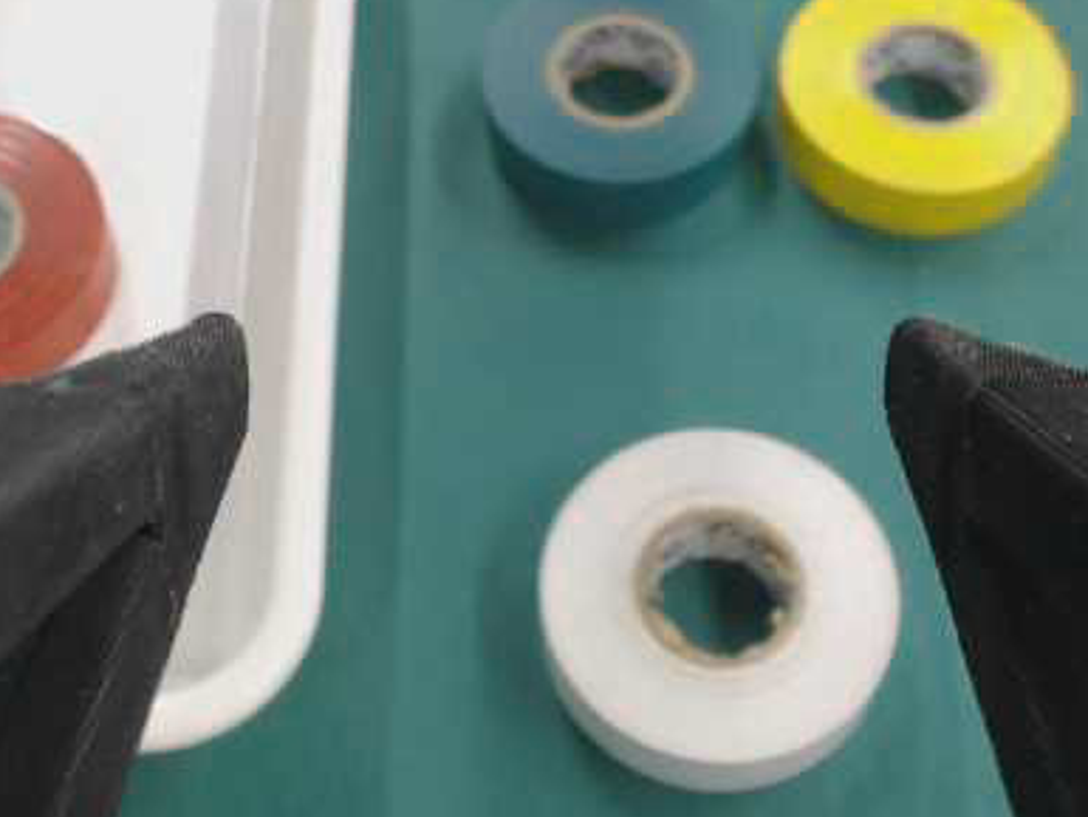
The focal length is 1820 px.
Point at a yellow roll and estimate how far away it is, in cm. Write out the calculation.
Pixel: (885, 29)
Edges: (781, 100), (1072, 100)
Size in pixels = 1072 - 781 = 291 px
Actual size ~ 7.4 cm
Depth = focal length * actual size / size in pixels = 1820 * 7.4 / 291 = 46.3 cm
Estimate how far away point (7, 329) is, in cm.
42.3
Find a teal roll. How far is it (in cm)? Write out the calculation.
Pixel: (620, 77)
Edges: (487, 98), (758, 98)
Size in pixels = 758 - 487 = 271 px
Actual size ~ 6.9 cm
Depth = focal length * actual size / size in pixels = 1820 * 6.9 / 271 = 46.3 cm
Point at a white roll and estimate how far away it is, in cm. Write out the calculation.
Pixel: (696, 719)
Edges: (720, 431), (720, 790)
Size in pixels = 790 - 431 = 359 px
Actual size ~ 8.0 cm
Depth = focal length * actual size / size in pixels = 1820 * 8.0 / 359 = 40.6 cm
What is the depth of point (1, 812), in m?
0.127
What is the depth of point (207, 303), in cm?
45.2
